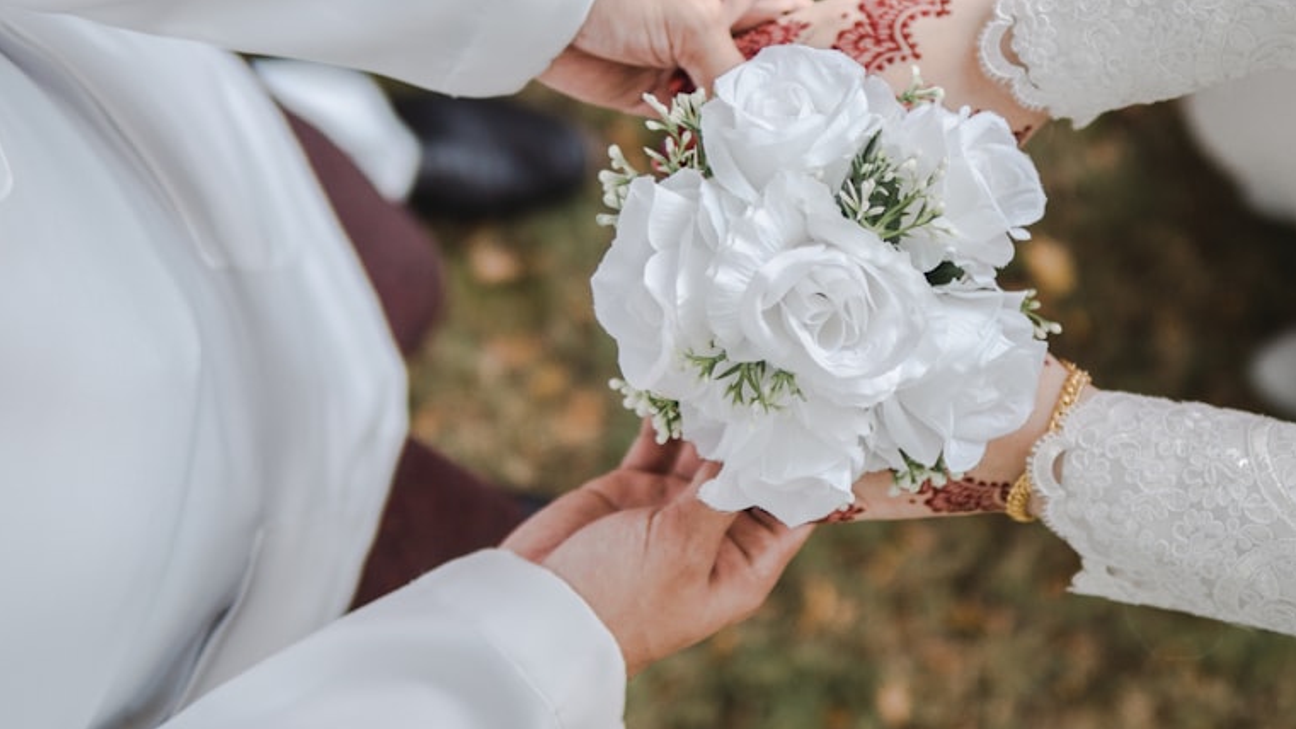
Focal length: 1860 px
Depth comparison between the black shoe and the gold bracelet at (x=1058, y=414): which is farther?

the black shoe

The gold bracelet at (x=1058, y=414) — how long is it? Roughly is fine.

7 cm

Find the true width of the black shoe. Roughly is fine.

11 cm

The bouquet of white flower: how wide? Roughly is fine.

16 cm

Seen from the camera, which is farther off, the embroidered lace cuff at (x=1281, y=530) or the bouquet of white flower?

the embroidered lace cuff

